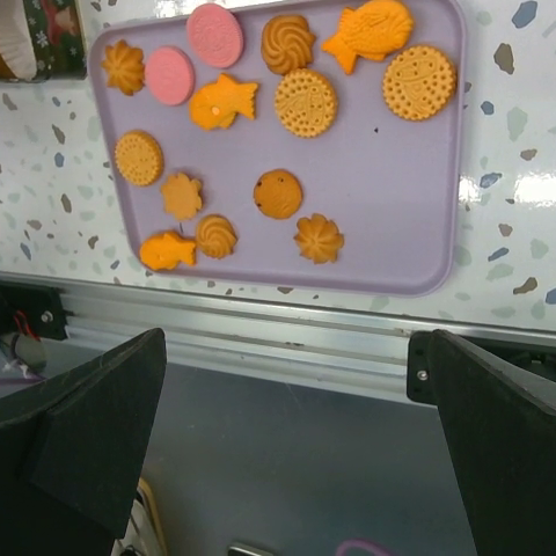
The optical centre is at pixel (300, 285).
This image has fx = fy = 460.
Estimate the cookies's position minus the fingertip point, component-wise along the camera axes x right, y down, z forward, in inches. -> (0.2, -5.9, 7.2)
